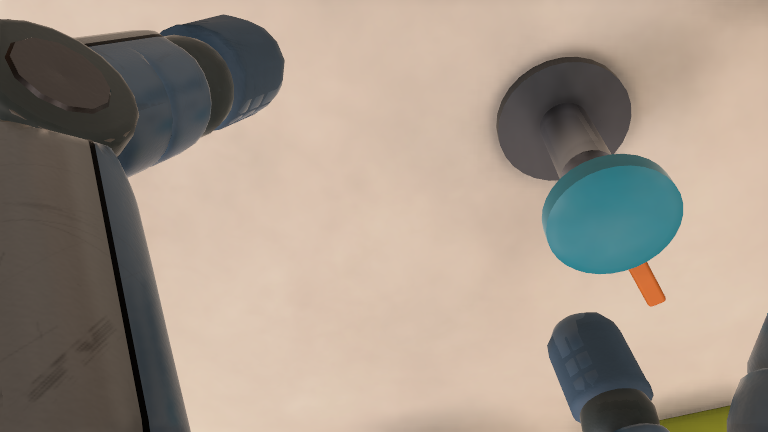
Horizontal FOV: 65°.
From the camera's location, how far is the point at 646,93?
349 mm

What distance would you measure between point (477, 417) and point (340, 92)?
0.316 m

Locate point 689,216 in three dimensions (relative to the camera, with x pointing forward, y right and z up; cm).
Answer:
(39.8, 20.0, 0.0)

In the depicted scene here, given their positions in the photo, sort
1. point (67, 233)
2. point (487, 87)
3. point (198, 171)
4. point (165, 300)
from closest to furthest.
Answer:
point (67, 233)
point (487, 87)
point (198, 171)
point (165, 300)

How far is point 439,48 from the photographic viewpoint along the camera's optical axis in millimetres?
335

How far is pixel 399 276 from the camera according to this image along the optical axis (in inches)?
16.97

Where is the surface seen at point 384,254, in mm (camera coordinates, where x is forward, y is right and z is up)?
(420, 0, -27)

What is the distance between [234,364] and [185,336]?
0.151ft

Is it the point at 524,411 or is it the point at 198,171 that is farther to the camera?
the point at 524,411

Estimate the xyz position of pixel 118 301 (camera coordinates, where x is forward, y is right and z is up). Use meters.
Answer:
(0.060, -0.026, -0.008)

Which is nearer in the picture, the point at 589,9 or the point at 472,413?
the point at 589,9

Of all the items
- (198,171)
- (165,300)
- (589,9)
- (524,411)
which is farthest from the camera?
(524,411)

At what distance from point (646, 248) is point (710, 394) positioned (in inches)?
11.73

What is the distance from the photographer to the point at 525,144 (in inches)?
14.17

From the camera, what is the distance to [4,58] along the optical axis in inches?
2.81

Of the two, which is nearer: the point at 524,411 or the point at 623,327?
the point at 623,327

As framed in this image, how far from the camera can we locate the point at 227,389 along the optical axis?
1.655 feet

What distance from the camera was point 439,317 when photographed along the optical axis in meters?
0.454

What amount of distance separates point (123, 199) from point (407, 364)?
0.433 meters

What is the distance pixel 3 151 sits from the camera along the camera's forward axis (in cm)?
6.5

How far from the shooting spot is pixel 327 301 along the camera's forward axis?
446mm

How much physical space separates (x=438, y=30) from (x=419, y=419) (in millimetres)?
338

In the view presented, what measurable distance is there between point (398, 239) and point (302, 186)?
75 mm
